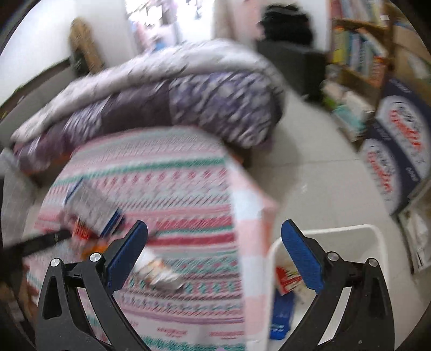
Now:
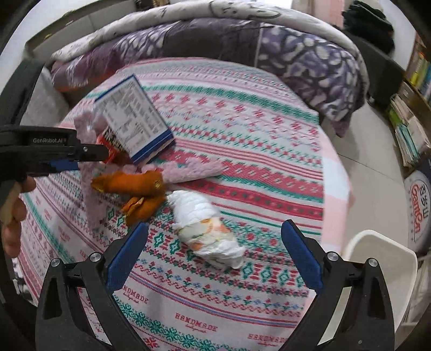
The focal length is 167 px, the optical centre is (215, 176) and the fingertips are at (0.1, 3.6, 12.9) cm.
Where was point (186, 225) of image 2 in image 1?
[140, 268]
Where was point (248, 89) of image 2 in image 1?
[169, 154]
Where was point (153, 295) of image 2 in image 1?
[140, 319]
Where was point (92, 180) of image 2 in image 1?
[81, 254]
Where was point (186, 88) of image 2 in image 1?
[123, 169]
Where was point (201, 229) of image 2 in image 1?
[149, 268]
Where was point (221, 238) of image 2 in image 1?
[161, 271]
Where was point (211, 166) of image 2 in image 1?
[150, 227]
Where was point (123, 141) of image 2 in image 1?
[92, 225]
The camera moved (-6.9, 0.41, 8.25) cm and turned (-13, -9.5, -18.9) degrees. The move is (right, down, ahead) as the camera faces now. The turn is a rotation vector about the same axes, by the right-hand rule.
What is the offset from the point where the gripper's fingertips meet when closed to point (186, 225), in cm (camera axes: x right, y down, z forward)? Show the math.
Match in image 1: (140, 268)
Lens distortion: too large to triangulate
Estimated depth ≈ 13.0 cm
Right of the camera ≈ -2.4 cm
Down from the camera ≈ 4.0 cm
Offset = (right, down, depth) - fingertips = (-2.4, 4.0, 13.0) - (0.1, 3.6, 12.9) = (-2.5, 0.4, 0.1) cm
Would the fingertips close on that exact spot? maybe
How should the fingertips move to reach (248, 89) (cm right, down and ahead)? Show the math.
Match in image 1: (169, 154)
Lens distortion: too large to triangulate
Estimated depth ≈ 25.3 cm
Right of the camera ≈ 5.6 cm
Down from the camera ≈ -14.7 cm
Offset = (right, down, depth) - fingertips = (5.6, -14.7, 25.3) - (0.1, 3.6, 12.9) = (5.5, -18.3, 12.4) cm
Would the fingertips close on that exact spot? no
